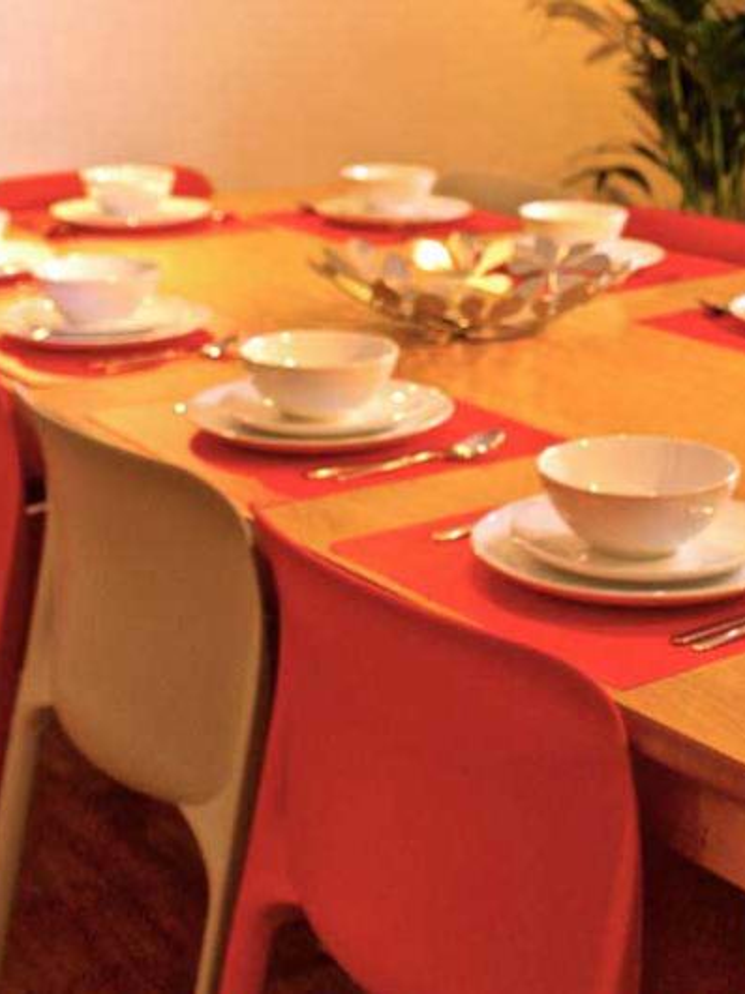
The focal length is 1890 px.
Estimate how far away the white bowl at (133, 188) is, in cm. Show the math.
Edges: (84, 191), (173, 191)
True size ≈ 14.6 cm
Size in the image = 173 - 84 = 89 px
Distance from the camera = focal length * true size / size in the image = 1890 * 14.6 / 89 = 310.0 cm
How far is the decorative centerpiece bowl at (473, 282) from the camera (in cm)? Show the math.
Edges: (322, 276), (632, 268)
True size ≈ 38.4 cm
Size in the image = sqrt((632 - 322)^2 + (276 - 268)^2) = 310 px
Distance from the camera = focal length * true size / size in the image = 1890 * 38.4 / 310 = 234.1 cm
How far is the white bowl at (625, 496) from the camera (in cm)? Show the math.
Edges: (536, 473), (739, 482)
True size ≈ 15.7 cm
Size in the image = sqrt((739 - 536)^2 + (482 - 473)^2) = 203 px
Distance from the camera = focal length * true size / size in the image = 1890 * 15.7 / 203 = 146.2 cm
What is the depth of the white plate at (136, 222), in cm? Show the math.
Edges: (50, 216), (214, 212)
True size ≈ 27.1 cm
Size in the image = sqrt((214 - 50)^2 + (216 - 212)^2) = 164 px
Distance from the camera = focal length * true size / size in the image = 1890 * 27.1 / 164 = 312.3 cm
